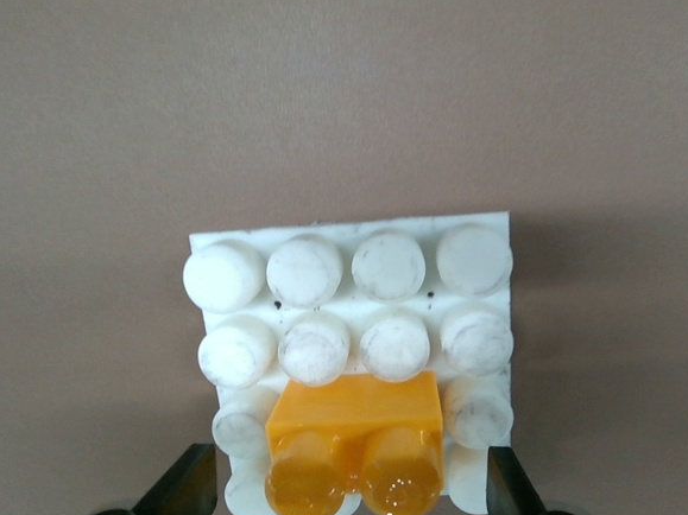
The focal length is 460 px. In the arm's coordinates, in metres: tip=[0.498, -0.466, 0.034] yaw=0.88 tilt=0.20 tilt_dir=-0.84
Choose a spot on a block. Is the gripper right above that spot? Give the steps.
Block: at (355, 450)
Where the gripper would land: (353, 456)
Offset right in the picture ~ 0.001 m
Offset up in the picture ~ 0.002 m
Picture right, in the arm's axes = (cos(yaw), sin(yaw)) = (cos(0.88), sin(0.88)) = (0.637, 0.771)
Picture up, in the arm's axes = (-sin(yaw), cos(yaw)) = (-0.771, 0.637)
Move = offset right * picture right + offset up * picture up = 0.001 * (0.637, 0.771) + 0.002 * (-0.771, 0.637) = (-0.001, 0.002) m
Target = tip + move = (0.498, -0.466) + (-0.001, 0.002) = (0.497, -0.464) m
Distance to move = sqrt((-0.001)**2 + 0.002**2) = 0.002 m
Lined up (within 0.02 m)? 0.002 < 0.02, so yes
